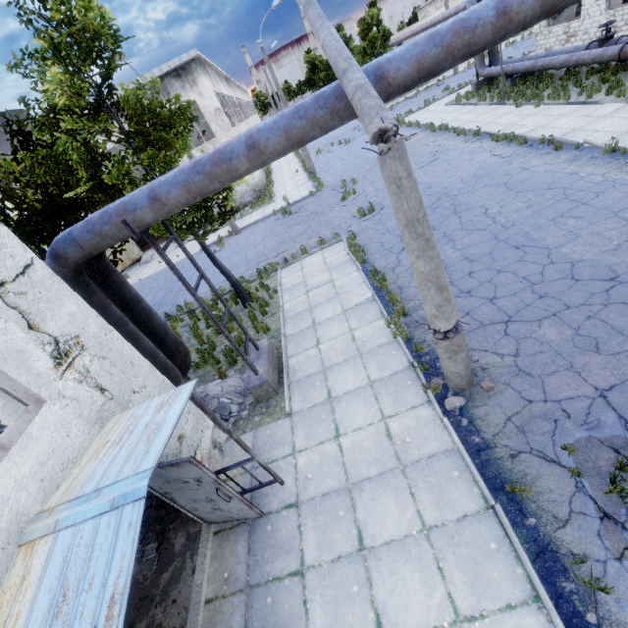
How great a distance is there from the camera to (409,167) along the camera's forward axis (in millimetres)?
4254

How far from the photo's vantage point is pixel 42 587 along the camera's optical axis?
2.84 meters

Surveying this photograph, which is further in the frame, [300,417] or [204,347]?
[204,347]

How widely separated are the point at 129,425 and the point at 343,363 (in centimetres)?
490

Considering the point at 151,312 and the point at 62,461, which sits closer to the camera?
the point at 62,461

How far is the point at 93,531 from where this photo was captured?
3006 millimetres

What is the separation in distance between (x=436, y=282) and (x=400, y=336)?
292cm

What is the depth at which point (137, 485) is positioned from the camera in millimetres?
3150

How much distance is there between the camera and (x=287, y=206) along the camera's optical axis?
21266 millimetres

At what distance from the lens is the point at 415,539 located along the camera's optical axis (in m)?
4.62

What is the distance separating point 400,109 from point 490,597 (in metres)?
36.7

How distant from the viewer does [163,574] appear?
568 cm

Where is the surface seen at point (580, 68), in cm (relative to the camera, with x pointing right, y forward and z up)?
(1499, 1767, 1383)

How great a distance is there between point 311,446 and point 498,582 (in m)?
3.56

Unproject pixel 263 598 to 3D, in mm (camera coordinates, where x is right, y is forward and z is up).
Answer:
(-782, 4859, -4396)

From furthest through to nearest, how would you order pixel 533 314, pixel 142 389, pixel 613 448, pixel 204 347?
pixel 204 347
pixel 533 314
pixel 142 389
pixel 613 448

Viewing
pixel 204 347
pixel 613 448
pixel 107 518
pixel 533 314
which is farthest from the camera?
pixel 204 347

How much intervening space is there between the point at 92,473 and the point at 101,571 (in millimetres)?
1300

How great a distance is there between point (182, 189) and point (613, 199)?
10.7 metres

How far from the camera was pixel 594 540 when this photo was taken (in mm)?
3875

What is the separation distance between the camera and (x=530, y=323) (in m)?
6.57

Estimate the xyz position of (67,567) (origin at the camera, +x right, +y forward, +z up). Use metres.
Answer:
(-2.25, 2.87, -2.32)

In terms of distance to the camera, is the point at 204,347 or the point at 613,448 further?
the point at 204,347
